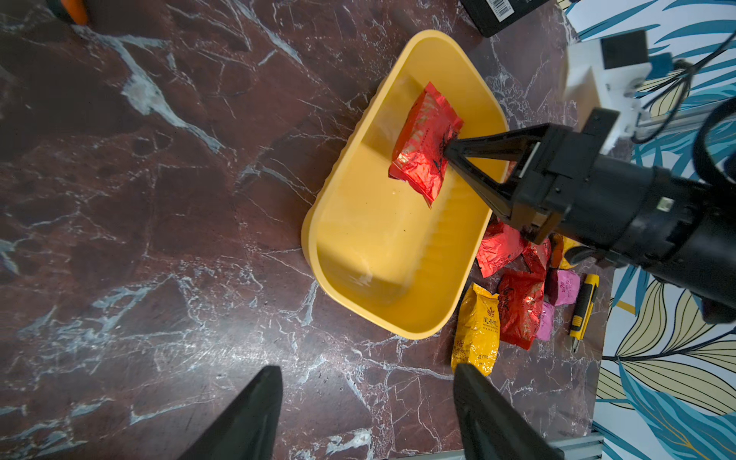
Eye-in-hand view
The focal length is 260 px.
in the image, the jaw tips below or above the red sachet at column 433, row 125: Below.
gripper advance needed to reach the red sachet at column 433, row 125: 18 cm.
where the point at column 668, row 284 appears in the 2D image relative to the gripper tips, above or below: Above.
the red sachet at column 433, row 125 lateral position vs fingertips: 6 cm right.
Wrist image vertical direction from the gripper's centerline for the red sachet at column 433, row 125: Up.
